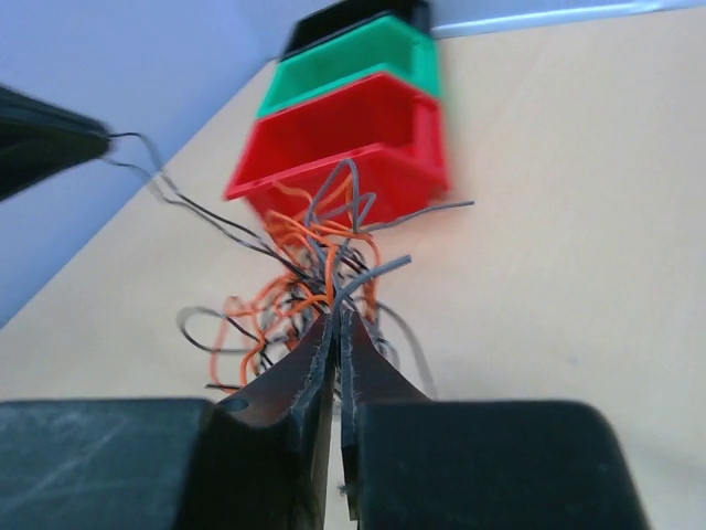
Sideways distance, fingertips to the red box at 378,122? right 1.2 in
Report the depth value at the red box at 378,122. 16.4 in
What is the depth gap between the gripper fingertips and the green box at 388,44, along the approach direction only? 16.3 in
So is the green box at 388,44 left of the fingers, or right of them? right
